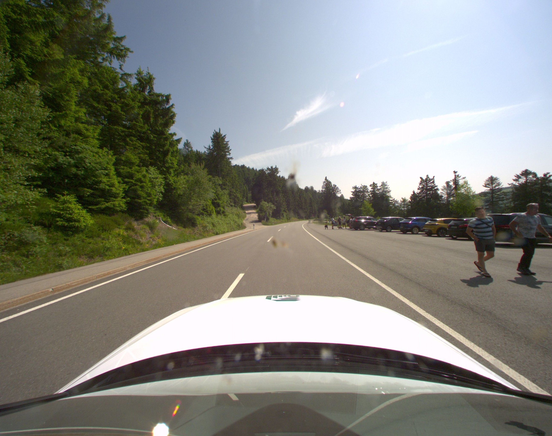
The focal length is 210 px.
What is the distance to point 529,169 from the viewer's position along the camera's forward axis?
58.2 meters

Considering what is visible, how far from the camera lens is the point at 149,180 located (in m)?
16.2

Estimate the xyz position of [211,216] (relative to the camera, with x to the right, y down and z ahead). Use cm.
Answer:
(-914, -9, 2765)

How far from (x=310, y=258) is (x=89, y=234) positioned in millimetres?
9772

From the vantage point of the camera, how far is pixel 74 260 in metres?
7.70

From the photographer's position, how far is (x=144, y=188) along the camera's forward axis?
14.6 meters

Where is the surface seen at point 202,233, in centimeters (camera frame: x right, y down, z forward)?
(-766, 159, 2034)

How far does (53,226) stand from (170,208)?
471 inches

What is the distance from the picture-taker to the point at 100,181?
37.6 feet

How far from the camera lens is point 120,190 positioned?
492 inches

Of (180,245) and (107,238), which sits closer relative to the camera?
(107,238)

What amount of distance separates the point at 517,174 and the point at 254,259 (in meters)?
87.9

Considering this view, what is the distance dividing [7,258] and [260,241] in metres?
10.2

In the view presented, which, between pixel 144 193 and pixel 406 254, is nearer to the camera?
pixel 406 254

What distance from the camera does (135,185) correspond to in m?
14.2

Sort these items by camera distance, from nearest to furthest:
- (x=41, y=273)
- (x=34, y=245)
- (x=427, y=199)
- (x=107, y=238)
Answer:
1. (x=41, y=273)
2. (x=34, y=245)
3. (x=107, y=238)
4. (x=427, y=199)

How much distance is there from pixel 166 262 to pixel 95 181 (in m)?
7.75

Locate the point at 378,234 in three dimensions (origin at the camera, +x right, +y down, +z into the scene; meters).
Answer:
(8.38, 1.49, 17.59)

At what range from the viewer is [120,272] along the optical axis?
6242 millimetres

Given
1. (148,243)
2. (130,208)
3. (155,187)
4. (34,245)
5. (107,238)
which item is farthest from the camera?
(155,187)

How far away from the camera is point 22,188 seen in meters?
6.48

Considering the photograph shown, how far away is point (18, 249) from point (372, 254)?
12398mm

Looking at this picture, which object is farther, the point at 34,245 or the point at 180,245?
the point at 180,245
